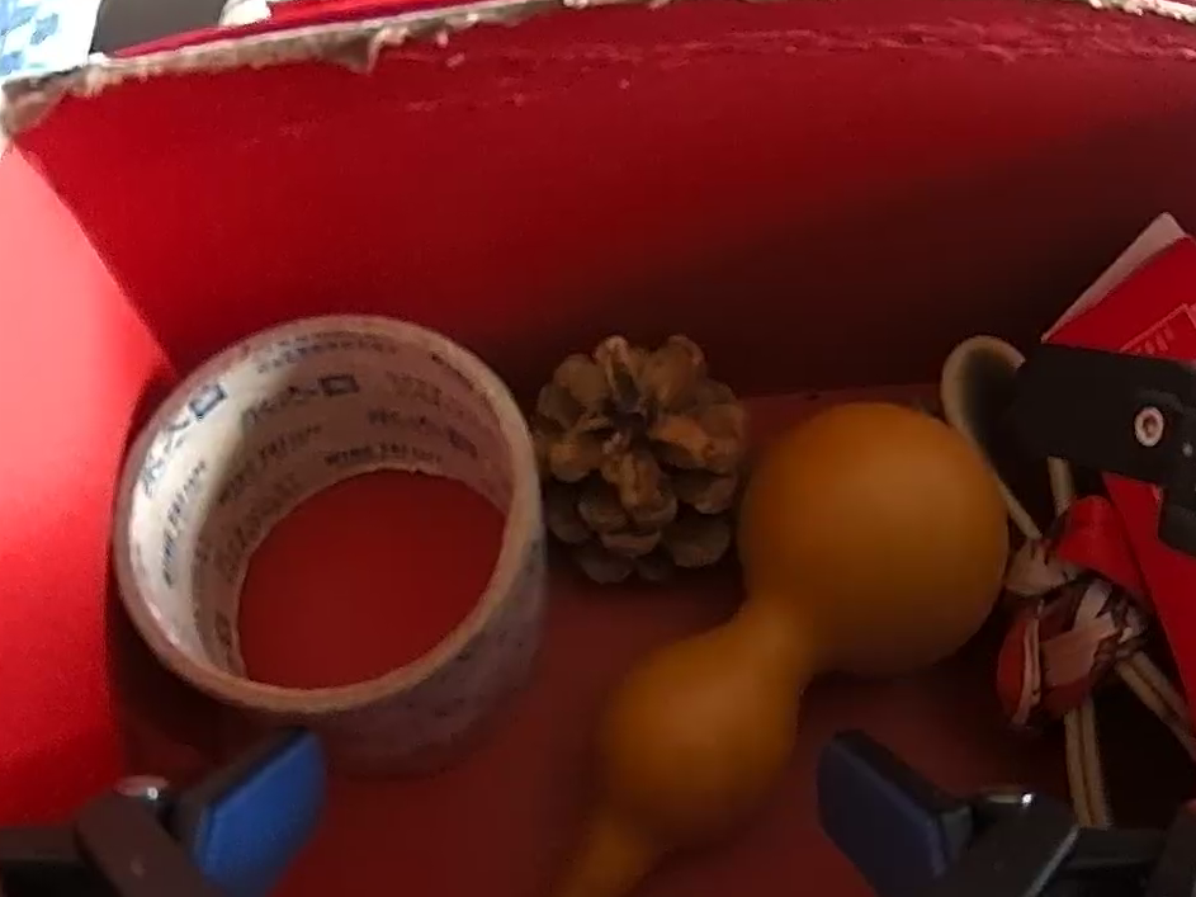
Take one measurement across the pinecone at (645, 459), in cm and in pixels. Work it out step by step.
True span ≈ 5.2 cm
Endpoints: (623, 338), (668, 579)
Span in the image = √((668 − 623)² + (579 − 338)²) = 245 px
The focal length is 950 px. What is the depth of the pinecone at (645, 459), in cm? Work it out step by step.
Depth = focal length × true span ÷ span in the image = 950 × 5.2 ÷ 245 = 20.2 cm
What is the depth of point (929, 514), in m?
0.169
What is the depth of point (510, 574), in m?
0.158
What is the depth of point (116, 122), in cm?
13.3
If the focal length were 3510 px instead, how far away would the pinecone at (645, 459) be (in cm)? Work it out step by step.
Depth = focal length × true span ÷ span in the image = 3510 × 5.2 ÷ 245 = 74.5 cm
